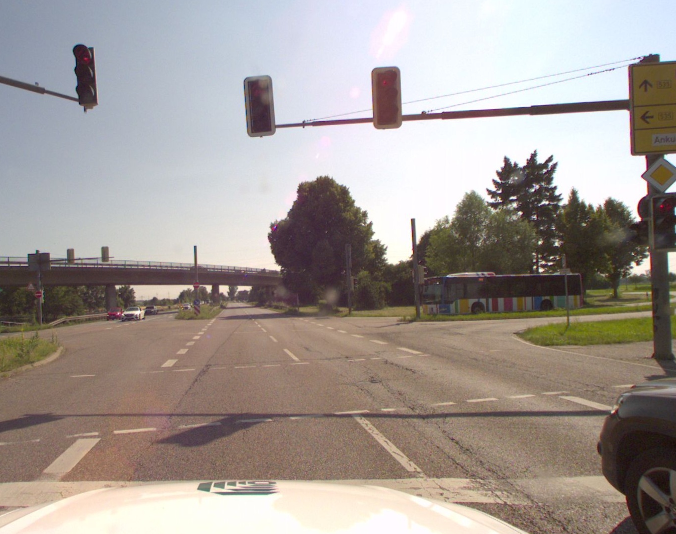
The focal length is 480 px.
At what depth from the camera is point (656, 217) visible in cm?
1247

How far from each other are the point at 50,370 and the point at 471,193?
46278 mm

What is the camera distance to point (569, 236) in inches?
2277

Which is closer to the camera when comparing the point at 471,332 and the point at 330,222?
the point at 471,332

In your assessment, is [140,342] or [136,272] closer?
[140,342]

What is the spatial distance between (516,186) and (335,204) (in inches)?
1019

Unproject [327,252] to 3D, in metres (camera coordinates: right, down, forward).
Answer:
(-1.41, -1.46, 50.18)

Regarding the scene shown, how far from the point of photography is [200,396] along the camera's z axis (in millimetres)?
7297

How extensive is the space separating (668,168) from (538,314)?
21597 mm

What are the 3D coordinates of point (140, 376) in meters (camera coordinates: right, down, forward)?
(-4.06, 2.22, 9.21)

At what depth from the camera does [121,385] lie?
27.1 ft

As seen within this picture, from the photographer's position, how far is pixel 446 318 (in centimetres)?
3162

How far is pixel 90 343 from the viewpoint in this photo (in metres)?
17.7

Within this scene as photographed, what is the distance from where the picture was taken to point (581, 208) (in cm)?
5998

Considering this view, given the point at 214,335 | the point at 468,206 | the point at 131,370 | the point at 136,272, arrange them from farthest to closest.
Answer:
1. the point at 136,272
2. the point at 468,206
3. the point at 214,335
4. the point at 131,370

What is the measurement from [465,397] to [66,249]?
39.4m

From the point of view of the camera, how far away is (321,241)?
165 feet

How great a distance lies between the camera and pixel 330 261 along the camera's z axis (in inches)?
2005

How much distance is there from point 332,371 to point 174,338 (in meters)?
11.7

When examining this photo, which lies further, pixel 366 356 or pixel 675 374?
pixel 366 356

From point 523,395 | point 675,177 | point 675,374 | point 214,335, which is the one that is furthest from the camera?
point 214,335

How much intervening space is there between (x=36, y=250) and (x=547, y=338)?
3813 centimetres

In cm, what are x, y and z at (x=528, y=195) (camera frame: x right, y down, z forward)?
(2212, -835, 6620)
